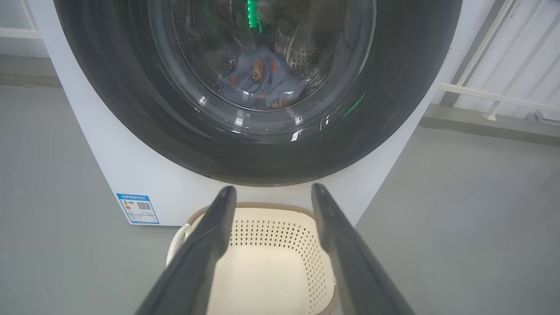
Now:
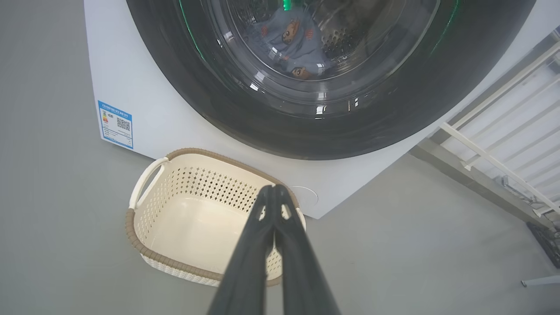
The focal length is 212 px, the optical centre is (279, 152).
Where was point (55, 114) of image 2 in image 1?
[85, 216]
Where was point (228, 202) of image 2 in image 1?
[258, 243]
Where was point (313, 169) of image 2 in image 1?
[327, 184]
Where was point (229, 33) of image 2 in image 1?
[202, 98]
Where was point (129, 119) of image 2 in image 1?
[147, 199]
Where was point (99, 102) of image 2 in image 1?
[118, 194]
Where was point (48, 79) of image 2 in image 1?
[71, 187]
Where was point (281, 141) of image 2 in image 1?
[283, 173]
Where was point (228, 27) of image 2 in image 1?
[200, 93]
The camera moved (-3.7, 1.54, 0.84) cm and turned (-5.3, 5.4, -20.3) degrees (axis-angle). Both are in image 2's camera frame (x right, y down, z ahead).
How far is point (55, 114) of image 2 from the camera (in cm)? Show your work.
Same point in image 1: (85, 216)
Lens distortion: too large to triangulate
Depth by eye ≈ 46.0 cm
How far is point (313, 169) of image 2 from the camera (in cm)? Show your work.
Same point in image 1: (327, 184)
Lens distortion: small
Corrected for the turn = (327, 184) rotated by (5.3, -5.4, 20.3) degrees = (296, 175)
Disparity in x = 296 - 313 = -17 px
Pixels from centre = 296 - 279 = 17 px
Depth = (focal length * move right - pixels from centre * move ahead) / disparity = (212 * (-3.7) - 17 * 0.84) / (-17) = (-784.4 - 14.28) / (-17) = -798.68 / (-17) = 47.0 cm
